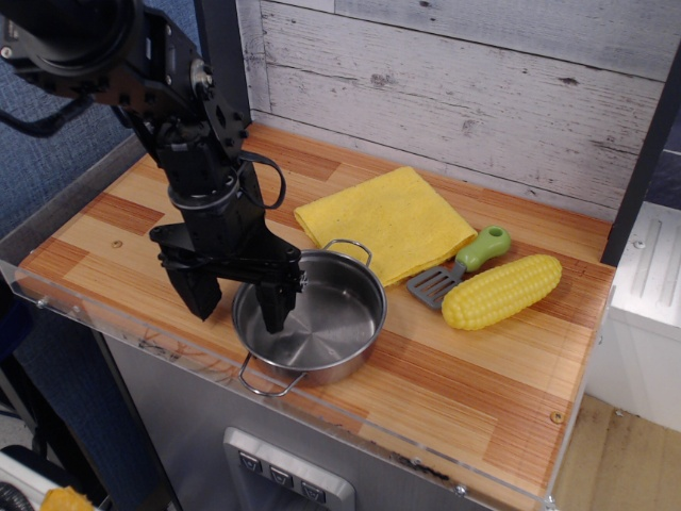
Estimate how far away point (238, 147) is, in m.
0.36
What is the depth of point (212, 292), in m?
0.44
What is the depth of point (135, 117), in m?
0.33
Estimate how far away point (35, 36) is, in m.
0.23
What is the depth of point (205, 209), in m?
0.35
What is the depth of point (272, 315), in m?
0.40
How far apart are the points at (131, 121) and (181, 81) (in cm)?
4.7
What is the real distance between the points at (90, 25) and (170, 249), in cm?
20.2
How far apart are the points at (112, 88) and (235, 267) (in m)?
0.15
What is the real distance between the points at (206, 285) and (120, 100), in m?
0.17
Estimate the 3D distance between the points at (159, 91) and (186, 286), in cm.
16.5
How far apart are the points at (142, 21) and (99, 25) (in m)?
0.02
